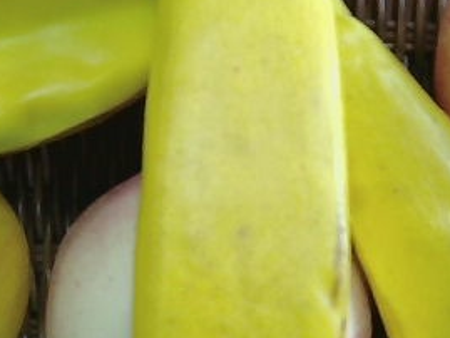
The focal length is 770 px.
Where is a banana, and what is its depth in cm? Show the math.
Pixel: (241, 240)
Edge pixels: (142, 214), (345, 225)
Size in pixels = sqrt((345 - 142)^2 + (225 - 214)^2) = 203 px
Physical size ≈ 3.5 cm
Distance = focal length * physical size / size in pixels = 770 * 3.5 / 203 = 13.3 cm
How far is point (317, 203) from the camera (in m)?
0.130
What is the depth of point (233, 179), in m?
0.131
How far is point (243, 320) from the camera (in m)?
0.128
